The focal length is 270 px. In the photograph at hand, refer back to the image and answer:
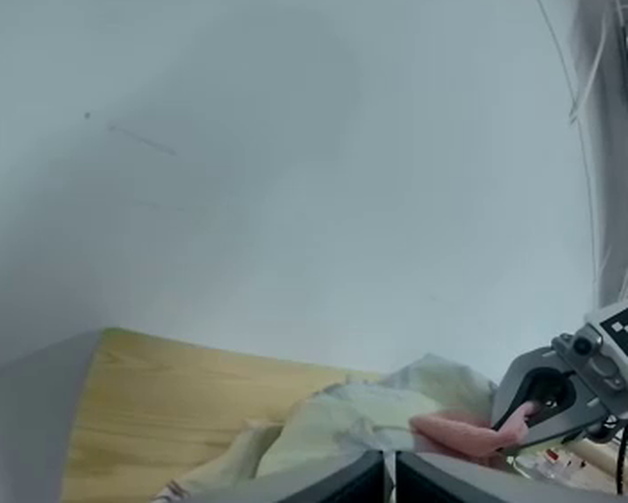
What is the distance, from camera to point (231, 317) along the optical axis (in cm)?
44.4

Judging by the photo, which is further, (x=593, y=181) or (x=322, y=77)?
(x=593, y=181)

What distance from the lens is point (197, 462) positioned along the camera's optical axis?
205mm

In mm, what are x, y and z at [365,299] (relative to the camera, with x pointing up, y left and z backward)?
(-101, -108, -562)

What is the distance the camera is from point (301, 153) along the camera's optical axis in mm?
444

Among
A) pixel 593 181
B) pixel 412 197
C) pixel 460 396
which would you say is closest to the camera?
pixel 460 396

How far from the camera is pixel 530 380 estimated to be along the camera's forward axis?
16.9 cm

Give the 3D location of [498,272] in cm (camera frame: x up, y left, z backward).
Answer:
(-5.1, -63.8, -80.3)

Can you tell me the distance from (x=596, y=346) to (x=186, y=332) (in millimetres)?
522

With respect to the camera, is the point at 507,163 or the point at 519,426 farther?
the point at 507,163

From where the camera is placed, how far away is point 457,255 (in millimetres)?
672

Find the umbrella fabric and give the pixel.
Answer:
[355, 417]

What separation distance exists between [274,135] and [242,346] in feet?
1.122

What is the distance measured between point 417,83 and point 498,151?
35.2 centimetres

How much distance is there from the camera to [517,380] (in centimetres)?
17.2

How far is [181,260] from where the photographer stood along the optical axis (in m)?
0.395

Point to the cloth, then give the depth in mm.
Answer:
(455, 432), 156 mm

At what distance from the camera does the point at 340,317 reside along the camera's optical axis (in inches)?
21.30

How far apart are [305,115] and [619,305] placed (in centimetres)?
48.4
